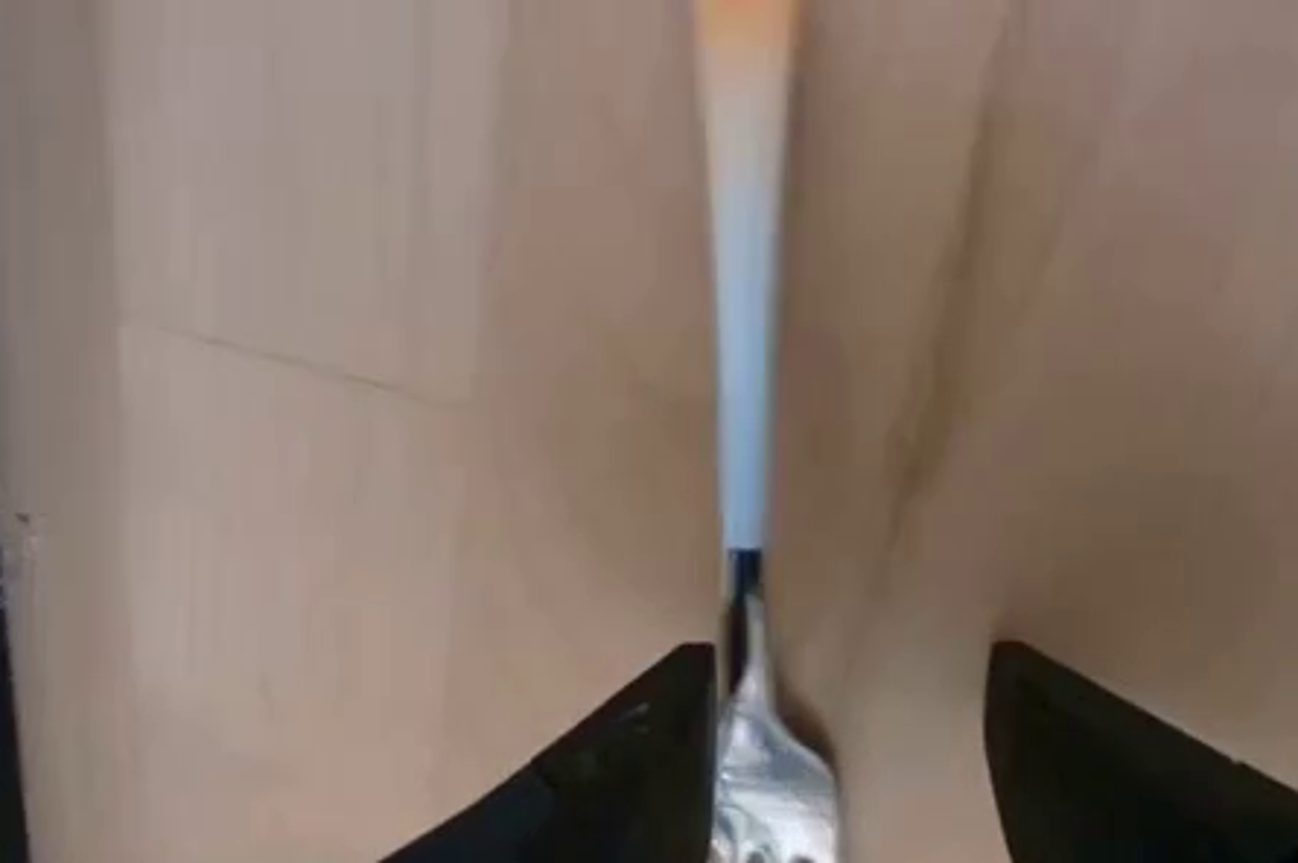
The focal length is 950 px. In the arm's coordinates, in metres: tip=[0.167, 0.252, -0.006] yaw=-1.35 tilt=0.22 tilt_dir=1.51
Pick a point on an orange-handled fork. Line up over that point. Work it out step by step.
Orange-handled fork: at (762, 742)
Going straight down, the gripper lands at: (863, 686)
Error right in the image ≈ -0.012 m
Error up in the image ≈ -0.008 m
Image right, in the arm's axes = (cos(yaw), sin(yaw)) = (cos(-1.35), sin(-1.35)) = (0.219, -0.976)
Image up, in the arm's axes = (-sin(yaw), cos(yaw)) = (0.976, 0.219)
Move = error right · image right + error up · image up = -0.012 · (0.219, -0.976) + (-0.008) · (0.976, 0.219) = (-0.010, 0.010) m
Goal = tip + move = (0.167, 0.252) + (-0.010, 0.010) = (0.157, 0.262) m
Length of the move = √((-0.010)² + 0.010²) = 0.014 m
Lined up before the move (within 0.02 m)? 0.014 < 0.02, so yes
